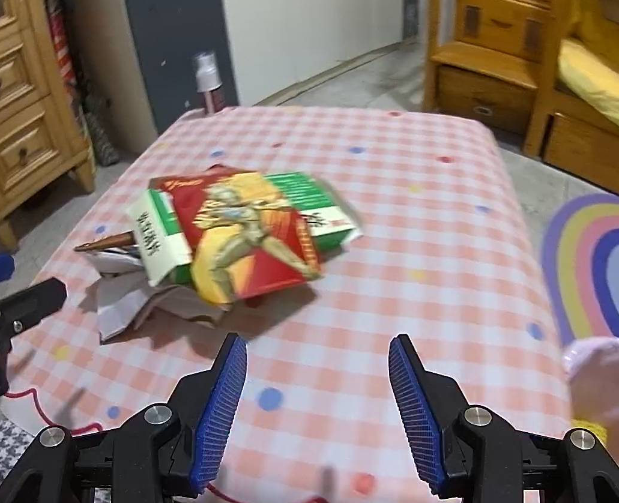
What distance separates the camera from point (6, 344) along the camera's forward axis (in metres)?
0.12

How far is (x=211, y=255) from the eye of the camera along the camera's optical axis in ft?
0.68

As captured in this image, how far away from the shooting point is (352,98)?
5.256 feet

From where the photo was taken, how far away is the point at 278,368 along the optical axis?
8.59 inches

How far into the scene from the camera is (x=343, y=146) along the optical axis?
409mm

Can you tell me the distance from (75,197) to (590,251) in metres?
1.72

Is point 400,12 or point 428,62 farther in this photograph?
point 400,12

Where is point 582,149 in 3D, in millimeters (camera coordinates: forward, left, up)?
(994, -945, 358)

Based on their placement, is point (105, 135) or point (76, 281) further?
point (105, 135)

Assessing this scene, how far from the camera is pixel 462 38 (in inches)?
52.26

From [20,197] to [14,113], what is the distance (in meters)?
0.28

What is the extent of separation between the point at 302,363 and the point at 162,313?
0.11m

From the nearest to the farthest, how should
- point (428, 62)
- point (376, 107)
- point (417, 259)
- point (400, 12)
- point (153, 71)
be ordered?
point (417, 259) → point (153, 71) → point (428, 62) → point (376, 107) → point (400, 12)

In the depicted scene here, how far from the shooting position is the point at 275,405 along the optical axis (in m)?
0.20

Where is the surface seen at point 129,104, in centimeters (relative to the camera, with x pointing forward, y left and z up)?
(113.0, 64.0, 52.2)

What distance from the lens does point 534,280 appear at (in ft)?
0.86

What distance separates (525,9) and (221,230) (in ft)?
5.22

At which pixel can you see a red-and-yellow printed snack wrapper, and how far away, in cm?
(251, 236), 22.6 cm
